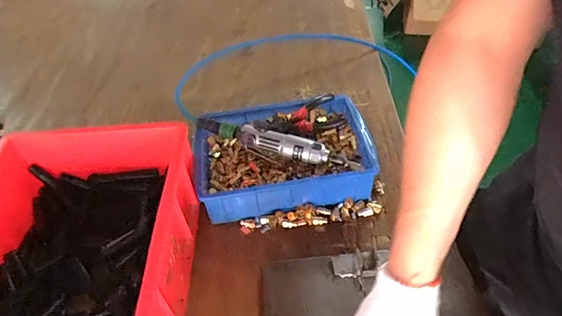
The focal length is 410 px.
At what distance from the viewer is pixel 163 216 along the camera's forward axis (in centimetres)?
54.4

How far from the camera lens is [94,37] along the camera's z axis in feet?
4.389

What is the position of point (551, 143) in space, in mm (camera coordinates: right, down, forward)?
(208, -11, 312)

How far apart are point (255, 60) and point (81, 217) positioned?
1.690ft

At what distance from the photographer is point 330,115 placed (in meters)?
0.757

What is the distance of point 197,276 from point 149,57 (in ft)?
2.570

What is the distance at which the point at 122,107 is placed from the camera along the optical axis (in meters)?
0.884

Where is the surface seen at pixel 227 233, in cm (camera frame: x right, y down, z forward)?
(-8.8, 12.5, 66.9)

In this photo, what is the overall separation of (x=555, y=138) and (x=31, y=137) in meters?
0.693

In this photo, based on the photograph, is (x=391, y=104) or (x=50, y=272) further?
(x=391, y=104)

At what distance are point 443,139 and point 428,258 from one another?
112 mm

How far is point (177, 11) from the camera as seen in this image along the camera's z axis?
125.7 centimetres

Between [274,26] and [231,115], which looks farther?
[274,26]

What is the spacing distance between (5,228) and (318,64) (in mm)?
733

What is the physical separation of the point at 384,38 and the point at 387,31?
39 millimetres

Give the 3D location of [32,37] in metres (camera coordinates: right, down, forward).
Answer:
(-0.795, -0.385, 1.299)

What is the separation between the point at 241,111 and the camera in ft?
2.483

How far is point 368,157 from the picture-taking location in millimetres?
660

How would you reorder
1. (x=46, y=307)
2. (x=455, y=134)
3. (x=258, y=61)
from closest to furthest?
(x=455, y=134), (x=46, y=307), (x=258, y=61)

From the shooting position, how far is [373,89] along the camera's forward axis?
89.9 cm

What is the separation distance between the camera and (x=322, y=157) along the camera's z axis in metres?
0.659

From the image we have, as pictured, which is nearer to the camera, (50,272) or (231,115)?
(50,272)

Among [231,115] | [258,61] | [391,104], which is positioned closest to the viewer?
[231,115]
